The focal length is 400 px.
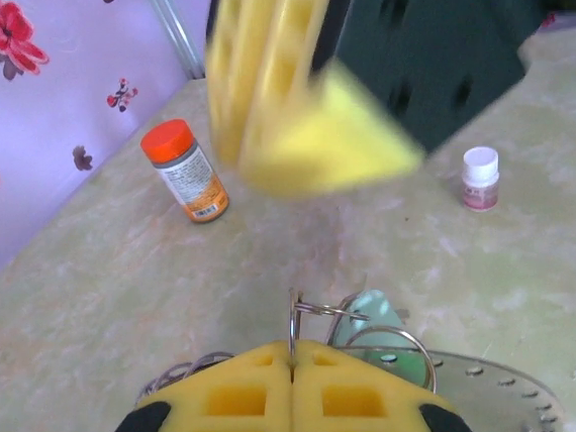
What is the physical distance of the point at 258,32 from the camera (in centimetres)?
9.4

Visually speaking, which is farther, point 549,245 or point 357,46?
point 549,245

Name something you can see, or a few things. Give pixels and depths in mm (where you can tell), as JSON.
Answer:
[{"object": "pale teal key", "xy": [371, 313]}, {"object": "small white-capped vial", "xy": [481, 178], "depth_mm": 317}]

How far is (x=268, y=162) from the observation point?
8.8cm

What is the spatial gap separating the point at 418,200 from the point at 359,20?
327 mm

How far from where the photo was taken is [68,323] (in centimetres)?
41.0

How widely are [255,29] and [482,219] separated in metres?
0.301

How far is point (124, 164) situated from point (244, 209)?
0.941ft

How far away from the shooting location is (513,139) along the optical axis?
391 mm

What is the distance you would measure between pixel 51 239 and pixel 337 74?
0.579 metres

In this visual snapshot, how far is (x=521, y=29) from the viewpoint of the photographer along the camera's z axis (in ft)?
0.295

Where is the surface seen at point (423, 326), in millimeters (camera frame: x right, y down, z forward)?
(98, 80, 286)

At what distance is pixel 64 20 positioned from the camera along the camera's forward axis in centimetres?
60.3

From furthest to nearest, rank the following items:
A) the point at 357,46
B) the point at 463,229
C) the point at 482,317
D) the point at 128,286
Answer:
the point at 128,286 > the point at 463,229 > the point at 482,317 > the point at 357,46

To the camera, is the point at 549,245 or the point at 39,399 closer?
the point at 549,245

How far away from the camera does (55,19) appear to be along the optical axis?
591mm

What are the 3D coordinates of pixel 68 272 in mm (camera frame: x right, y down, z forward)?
(-264, 67, 474)

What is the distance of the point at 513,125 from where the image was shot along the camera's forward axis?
0.405 m
